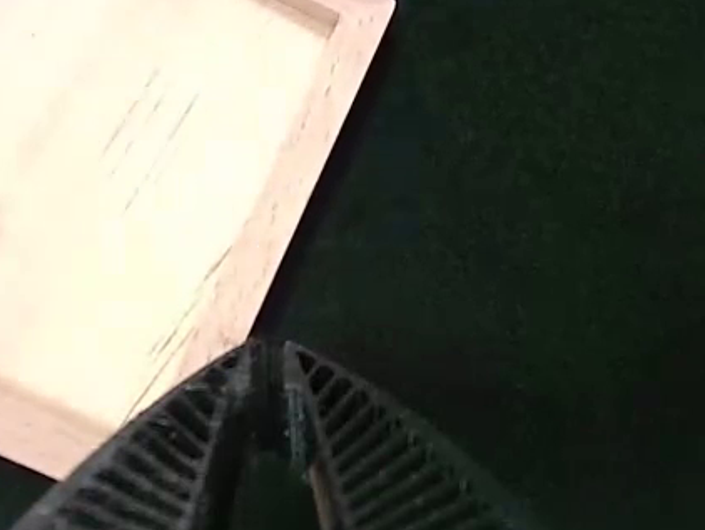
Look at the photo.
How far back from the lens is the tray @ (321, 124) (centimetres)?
16.4 cm
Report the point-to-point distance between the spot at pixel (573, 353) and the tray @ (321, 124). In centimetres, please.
7.7 cm
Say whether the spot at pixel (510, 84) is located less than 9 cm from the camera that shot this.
No
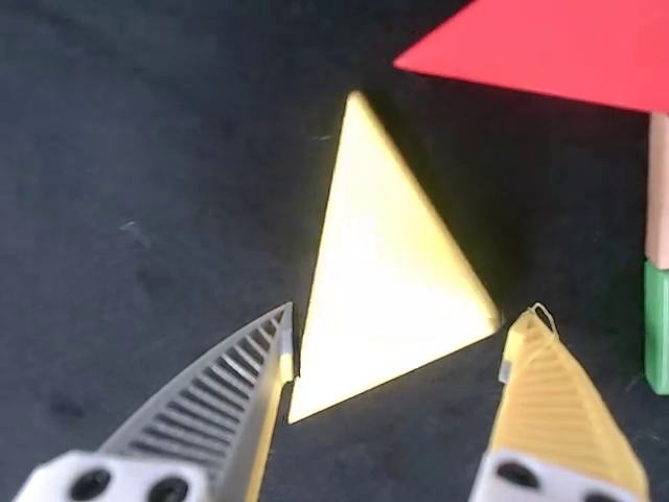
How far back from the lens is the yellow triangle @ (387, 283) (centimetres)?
12.9 cm
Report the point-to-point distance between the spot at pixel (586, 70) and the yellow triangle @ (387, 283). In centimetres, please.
6.7 cm
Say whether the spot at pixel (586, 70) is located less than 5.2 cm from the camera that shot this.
No
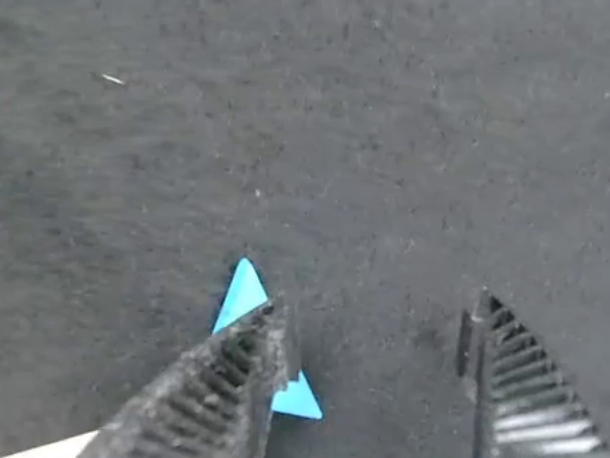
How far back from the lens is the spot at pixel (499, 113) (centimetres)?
19.0 cm
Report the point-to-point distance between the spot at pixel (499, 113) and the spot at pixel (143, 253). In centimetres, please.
11.6 cm
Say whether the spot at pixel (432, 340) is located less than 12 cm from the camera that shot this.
No
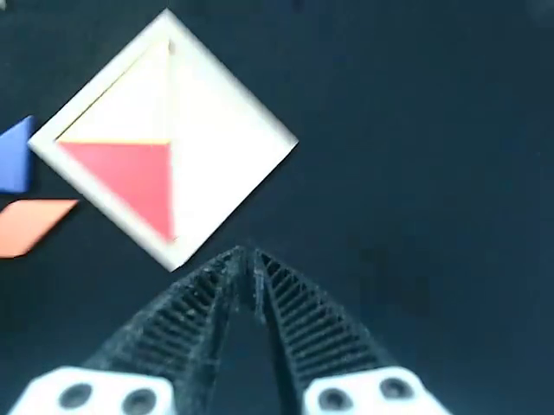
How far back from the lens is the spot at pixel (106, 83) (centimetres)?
24.8 cm
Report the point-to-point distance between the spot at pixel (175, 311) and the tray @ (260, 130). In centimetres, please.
19.1 cm
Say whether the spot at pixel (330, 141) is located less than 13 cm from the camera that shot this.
No
